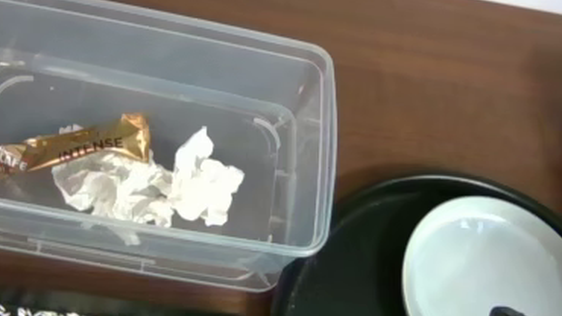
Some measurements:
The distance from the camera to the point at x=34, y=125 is 44 centimetres.
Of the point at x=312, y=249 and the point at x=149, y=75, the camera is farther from the point at x=149, y=75.
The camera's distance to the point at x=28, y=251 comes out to 39 centimetres.
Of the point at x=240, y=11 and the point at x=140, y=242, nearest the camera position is the point at x=140, y=242.
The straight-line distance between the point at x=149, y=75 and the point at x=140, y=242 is 18 centimetres.
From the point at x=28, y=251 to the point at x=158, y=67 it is 20 centimetres.
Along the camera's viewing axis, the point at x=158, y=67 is 46 centimetres out.
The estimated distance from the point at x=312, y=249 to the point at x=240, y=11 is 33 centimetres.
